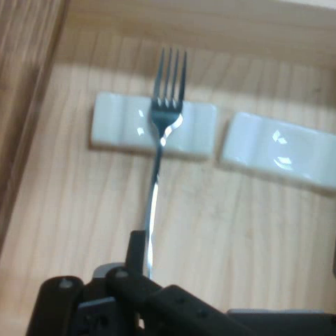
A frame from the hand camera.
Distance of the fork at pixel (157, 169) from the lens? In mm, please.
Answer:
366
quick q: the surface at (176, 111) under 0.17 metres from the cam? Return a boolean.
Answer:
false
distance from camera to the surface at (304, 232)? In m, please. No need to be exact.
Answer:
0.36
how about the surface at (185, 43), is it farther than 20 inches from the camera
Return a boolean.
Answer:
false
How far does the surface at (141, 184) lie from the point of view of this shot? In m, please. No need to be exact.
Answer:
0.37
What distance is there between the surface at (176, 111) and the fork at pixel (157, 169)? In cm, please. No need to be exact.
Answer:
5
